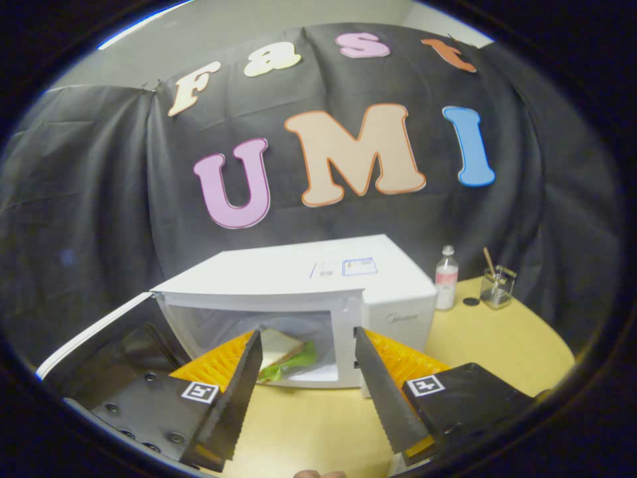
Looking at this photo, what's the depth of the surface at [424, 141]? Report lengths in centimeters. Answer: About 49.0 cm
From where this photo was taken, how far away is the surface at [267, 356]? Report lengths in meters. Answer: About 0.335 m
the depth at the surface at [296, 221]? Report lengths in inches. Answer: About 23.4 in
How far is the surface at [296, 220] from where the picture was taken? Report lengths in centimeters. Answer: About 59.3 cm
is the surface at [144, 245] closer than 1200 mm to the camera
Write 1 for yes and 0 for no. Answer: 1
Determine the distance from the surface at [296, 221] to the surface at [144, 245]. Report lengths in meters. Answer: About 0.644 m
